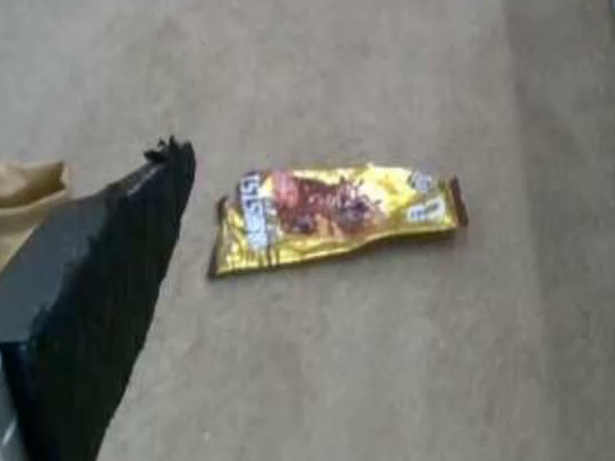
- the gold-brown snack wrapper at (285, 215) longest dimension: 8 inches
